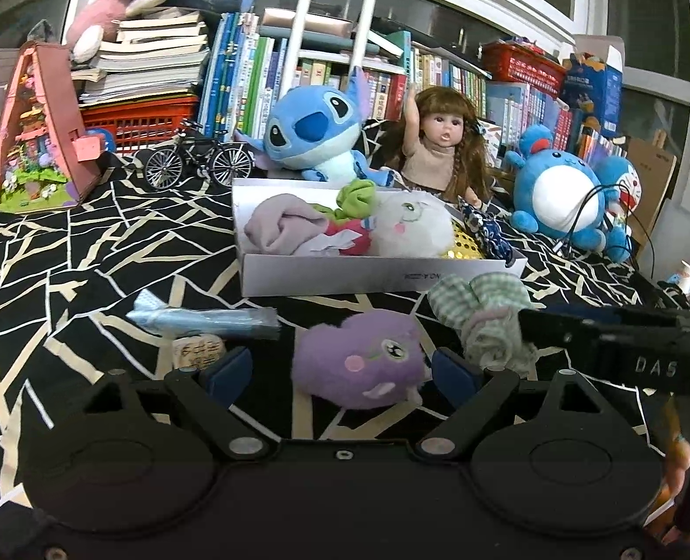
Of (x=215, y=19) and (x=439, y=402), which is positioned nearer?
(x=439, y=402)

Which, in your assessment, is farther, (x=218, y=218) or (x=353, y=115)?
(x=353, y=115)

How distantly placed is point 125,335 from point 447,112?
1.701ft

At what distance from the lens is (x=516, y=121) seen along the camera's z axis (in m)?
0.614

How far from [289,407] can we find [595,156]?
933 mm

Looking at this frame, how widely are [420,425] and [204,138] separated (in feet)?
1.591

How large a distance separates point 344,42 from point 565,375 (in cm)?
60.5

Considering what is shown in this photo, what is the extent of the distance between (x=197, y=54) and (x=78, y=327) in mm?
442

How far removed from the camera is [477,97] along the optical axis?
2.043 ft

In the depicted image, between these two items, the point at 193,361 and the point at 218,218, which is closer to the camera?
the point at 193,361

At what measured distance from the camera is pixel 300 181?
432 millimetres

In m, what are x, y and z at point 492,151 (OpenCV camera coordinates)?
(0.328, -0.283, 0.633)

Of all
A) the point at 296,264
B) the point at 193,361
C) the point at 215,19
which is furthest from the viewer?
the point at 215,19

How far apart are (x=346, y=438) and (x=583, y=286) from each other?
0.433m

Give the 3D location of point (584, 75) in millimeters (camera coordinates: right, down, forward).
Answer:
(654, -552, 573)

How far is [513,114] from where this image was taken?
604mm

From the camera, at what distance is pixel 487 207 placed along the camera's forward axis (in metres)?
0.597

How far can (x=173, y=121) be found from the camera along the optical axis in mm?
428

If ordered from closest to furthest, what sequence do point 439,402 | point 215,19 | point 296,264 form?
point 439,402, point 296,264, point 215,19

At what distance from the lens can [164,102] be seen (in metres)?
0.397

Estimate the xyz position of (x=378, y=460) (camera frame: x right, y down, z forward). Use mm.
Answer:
(6, 34, 55)

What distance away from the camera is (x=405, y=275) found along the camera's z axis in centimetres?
27.6

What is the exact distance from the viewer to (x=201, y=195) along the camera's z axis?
0.426m
